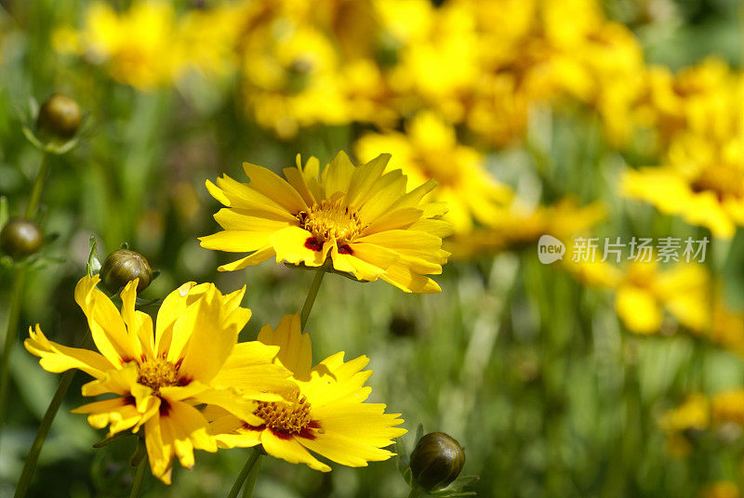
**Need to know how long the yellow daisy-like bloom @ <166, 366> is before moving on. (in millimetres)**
The object referred to as the yellow daisy-like bloom @ <166, 366> is roughly 47 mm long.

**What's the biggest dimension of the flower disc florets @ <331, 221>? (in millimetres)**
The estimated length of the flower disc florets @ <331, 221> is 13 mm.

